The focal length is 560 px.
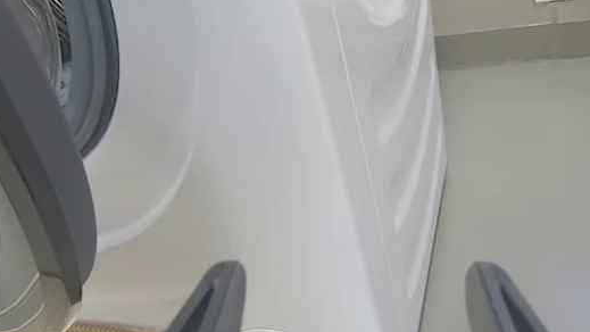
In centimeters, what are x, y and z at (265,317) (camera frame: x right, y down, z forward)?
(-2.5, 13.0, 46.8)

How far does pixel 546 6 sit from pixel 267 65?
868mm

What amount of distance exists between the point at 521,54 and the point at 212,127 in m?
0.80

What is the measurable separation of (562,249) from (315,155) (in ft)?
1.38

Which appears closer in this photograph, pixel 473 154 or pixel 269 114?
pixel 269 114

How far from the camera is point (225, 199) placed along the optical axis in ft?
1.30

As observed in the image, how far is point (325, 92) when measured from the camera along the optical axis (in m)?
0.33

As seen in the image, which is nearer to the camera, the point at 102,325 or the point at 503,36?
the point at 102,325

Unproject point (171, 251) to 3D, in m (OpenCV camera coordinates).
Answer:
(-0.100, 0.070, 0.451)

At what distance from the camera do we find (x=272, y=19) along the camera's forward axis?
30.5 cm

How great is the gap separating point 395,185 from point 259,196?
5.84 inches

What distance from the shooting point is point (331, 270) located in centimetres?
40.7

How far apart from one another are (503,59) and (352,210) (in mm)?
753

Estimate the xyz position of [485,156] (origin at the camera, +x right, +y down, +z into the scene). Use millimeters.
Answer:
(285, -14, 808)

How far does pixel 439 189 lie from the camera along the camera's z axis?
2.315 ft

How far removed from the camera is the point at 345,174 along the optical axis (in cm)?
35.5

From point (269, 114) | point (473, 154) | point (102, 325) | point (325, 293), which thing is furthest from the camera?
point (473, 154)

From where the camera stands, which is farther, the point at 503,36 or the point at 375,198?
the point at 503,36

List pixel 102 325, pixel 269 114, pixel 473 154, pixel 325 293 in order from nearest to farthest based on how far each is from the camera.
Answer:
1. pixel 269 114
2. pixel 325 293
3. pixel 102 325
4. pixel 473 154

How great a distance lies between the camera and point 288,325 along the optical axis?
46.6cm

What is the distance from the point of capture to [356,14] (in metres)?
0.39

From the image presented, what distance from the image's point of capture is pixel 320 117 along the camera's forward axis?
1.086 feet

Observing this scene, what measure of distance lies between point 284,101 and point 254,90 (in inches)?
0.77
